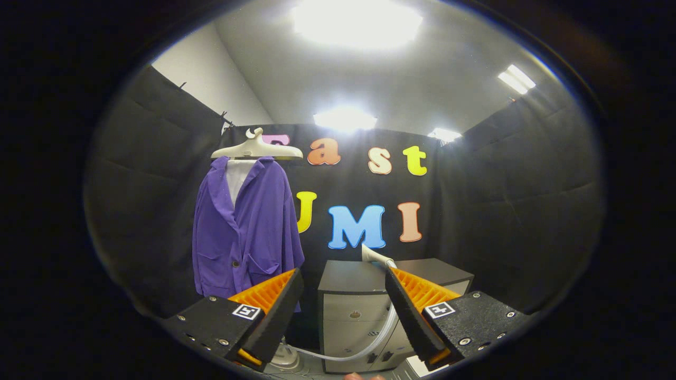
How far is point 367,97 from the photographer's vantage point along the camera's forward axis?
2.37 meters

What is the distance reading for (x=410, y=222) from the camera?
108.9 centimetres

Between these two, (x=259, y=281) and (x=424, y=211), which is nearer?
(x=259, y=281)

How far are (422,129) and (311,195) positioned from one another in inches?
121.34

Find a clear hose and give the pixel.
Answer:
(379, 339)

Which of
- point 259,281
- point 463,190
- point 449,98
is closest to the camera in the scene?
point 259,281

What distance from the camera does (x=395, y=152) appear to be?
1213mm

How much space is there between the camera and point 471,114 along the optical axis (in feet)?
6.92

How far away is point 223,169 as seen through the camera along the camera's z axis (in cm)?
50.4

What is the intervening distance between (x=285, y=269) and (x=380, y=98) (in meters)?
2.91

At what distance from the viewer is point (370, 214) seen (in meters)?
1.07

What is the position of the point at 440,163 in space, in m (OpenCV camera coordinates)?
(0.768, -0.298, 1.190)

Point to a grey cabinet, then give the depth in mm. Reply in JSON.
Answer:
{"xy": [354, 316], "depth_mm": 402}

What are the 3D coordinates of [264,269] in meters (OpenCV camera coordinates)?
(-0.231, 0.246, 0.428)

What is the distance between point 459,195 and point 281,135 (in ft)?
4.37

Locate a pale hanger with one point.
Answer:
(257, 151)

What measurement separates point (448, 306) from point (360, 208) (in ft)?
3.33

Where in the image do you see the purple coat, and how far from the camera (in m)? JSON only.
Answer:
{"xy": [243, 231], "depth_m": 0.454}

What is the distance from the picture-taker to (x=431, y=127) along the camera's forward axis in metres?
2.89

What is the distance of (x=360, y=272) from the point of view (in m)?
0.58

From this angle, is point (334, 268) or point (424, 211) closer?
point (334, 268)
